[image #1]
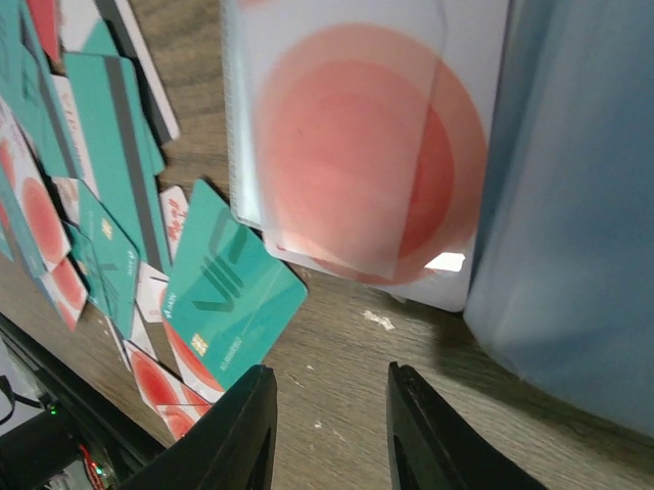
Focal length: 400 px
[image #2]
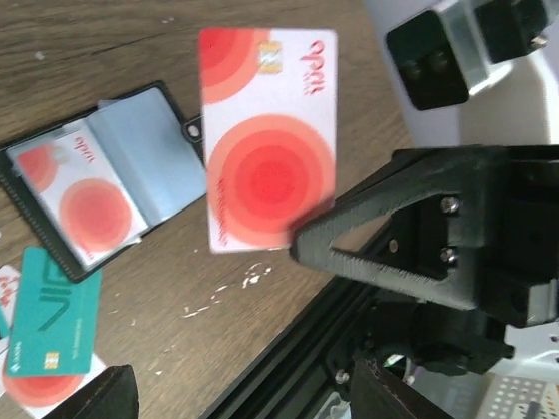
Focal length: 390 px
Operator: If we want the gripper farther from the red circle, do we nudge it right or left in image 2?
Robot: Right
